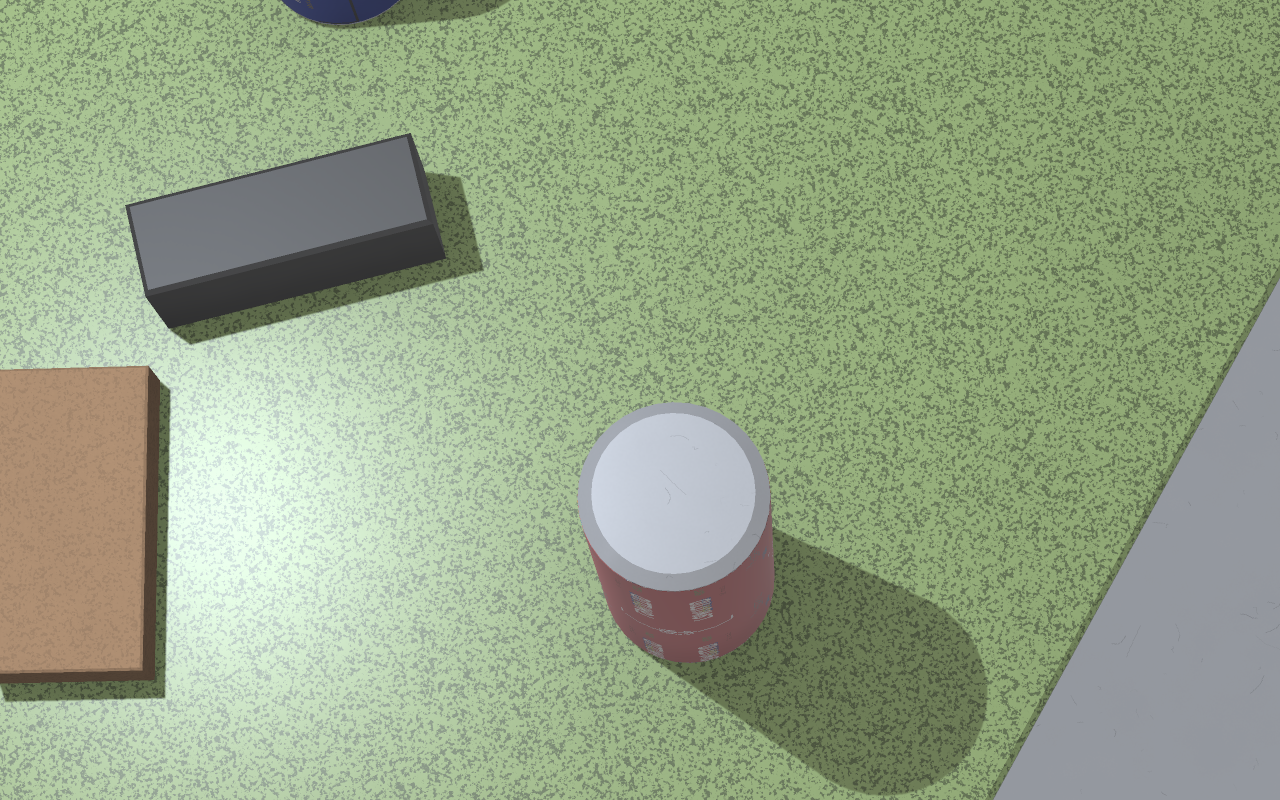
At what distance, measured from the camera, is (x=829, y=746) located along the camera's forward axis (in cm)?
103.3

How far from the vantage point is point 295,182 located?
3.410 ft

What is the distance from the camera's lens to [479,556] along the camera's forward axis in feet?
3.452

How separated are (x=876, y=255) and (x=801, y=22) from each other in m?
0.082

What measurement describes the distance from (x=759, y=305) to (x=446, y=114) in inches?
4.73

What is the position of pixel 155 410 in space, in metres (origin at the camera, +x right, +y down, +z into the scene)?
(-0.153, 0.003, 1.060)

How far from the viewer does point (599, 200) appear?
1.077m

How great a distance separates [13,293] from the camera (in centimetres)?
108.0

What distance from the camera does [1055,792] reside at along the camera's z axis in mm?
1655

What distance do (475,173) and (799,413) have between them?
131 mm

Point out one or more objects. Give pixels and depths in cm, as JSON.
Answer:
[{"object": "block", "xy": [285, 231], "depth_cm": 103.6}]

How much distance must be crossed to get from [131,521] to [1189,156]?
1.161ft

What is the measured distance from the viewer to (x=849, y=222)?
1.072 m

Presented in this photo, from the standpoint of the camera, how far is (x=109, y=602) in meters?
1.033

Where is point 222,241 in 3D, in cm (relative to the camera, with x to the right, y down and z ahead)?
(-12.9, -4.9, 103.6)
